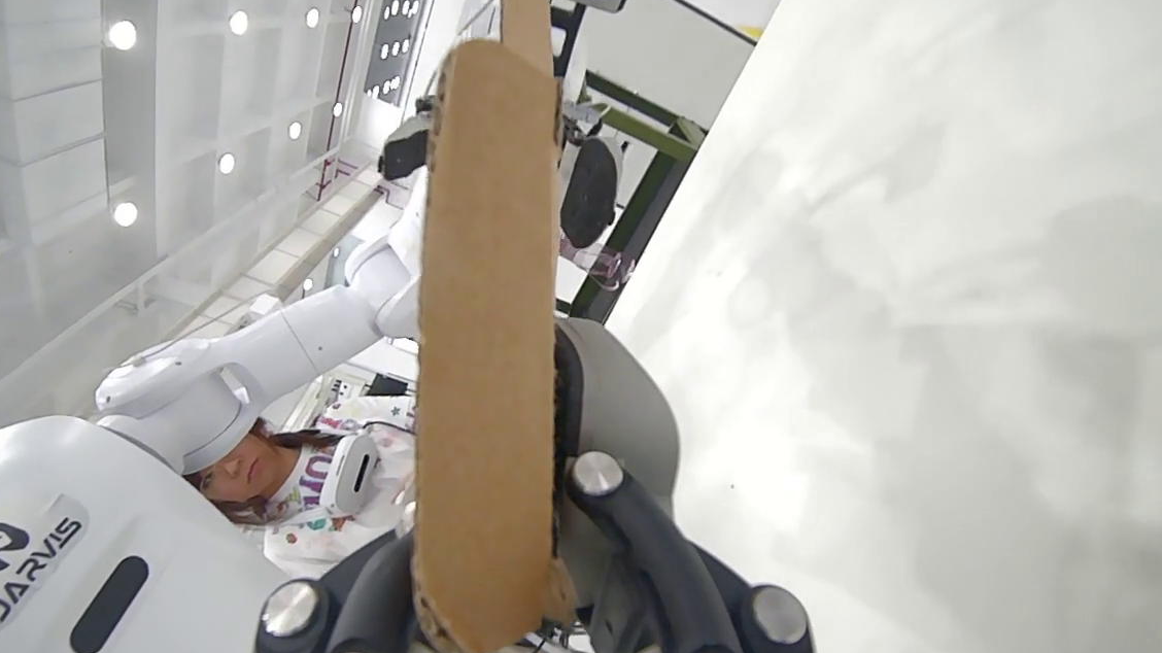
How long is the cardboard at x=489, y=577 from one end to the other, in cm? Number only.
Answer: 9.5
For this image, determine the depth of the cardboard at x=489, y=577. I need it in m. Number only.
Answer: 0.071
